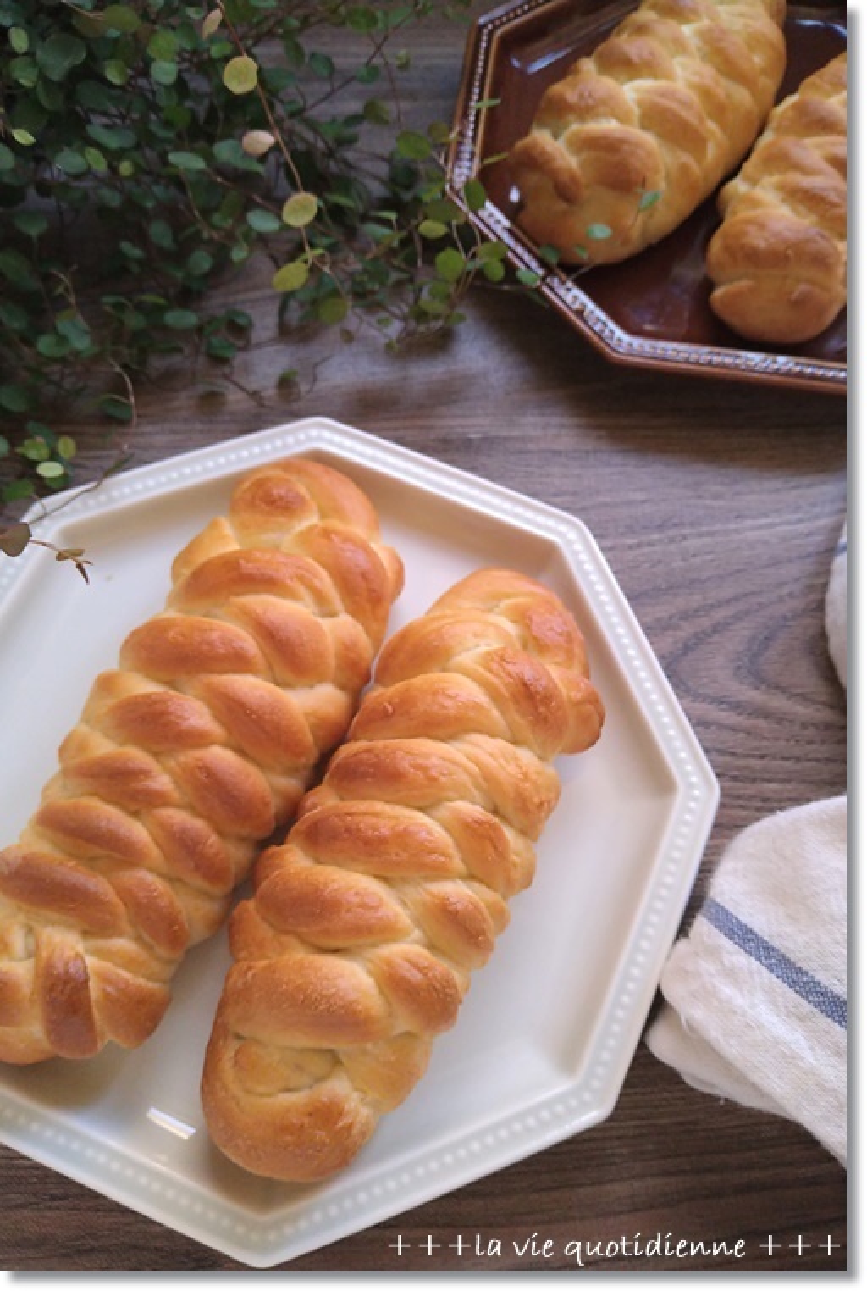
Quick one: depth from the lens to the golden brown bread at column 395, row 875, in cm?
39.6
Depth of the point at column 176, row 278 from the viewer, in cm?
52.0
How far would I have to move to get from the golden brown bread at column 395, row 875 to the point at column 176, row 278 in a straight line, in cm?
24.1
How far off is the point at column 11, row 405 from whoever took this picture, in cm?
48.8
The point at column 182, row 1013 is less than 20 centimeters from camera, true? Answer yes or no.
No
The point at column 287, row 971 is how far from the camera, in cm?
38.9
